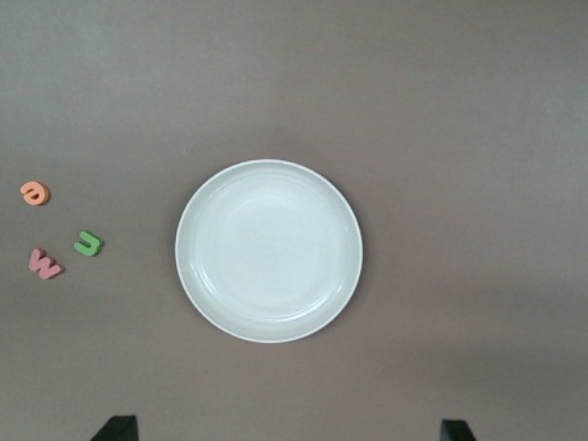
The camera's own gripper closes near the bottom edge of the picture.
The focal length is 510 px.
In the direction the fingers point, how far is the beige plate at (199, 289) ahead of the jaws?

40.0 cm

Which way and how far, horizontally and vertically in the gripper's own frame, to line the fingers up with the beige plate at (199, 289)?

left by 12.7 cm, down by 3.6 cm

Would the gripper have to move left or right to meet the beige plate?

left

